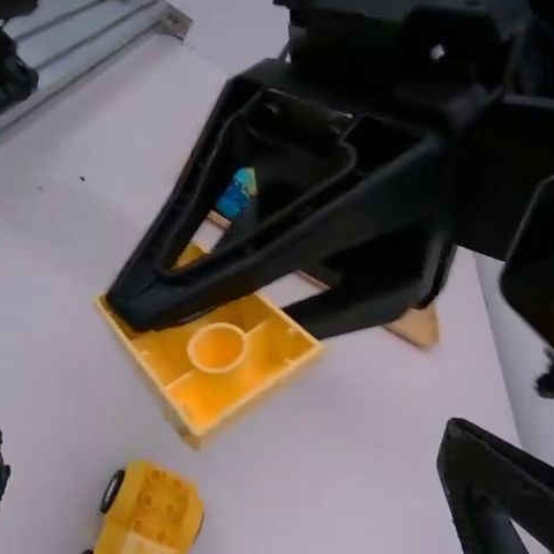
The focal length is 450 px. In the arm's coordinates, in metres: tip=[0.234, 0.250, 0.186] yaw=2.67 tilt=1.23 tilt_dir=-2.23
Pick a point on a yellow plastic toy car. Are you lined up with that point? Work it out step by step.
Yellow plastic toy car: at (151, 508)
Spot straight below the gripper: (221, 448)
Offset right in the picture ≈ 0.060 m, after correcting for the viewing angle (in raw pixels, the point is left of the landing spot)
Offset up in the picture ≈ 0.044 m, after correcting for the viewing angle (in raw pixels, the point is below the landing spot)
Picture right, in the arm's axes = (cos(yaw), sin(yaw)) = (cos(2.67), sin(2.67)) = (-0.891, 0.454)
Picture up, in the arm's axes = (-sin(yaw), cos(yaw)) = (-0.454, -0.891)
Move = offset right * picture right + offset up * picture up = 0.060 * (-0.891, 0.454) + 0.044 * (-0.454, -0.891) = (-0.073, -0.012) m
Target = tip + move = (0.234, 0.250) + (-0.073, -0.012) = (0.161, 0.238) m
Distance to move = sqrt((-0.073)^2 + (-0.012)^2) = 0.074 m
Lined up (within 0.02 m)? 0.074 >= 0.02, so no
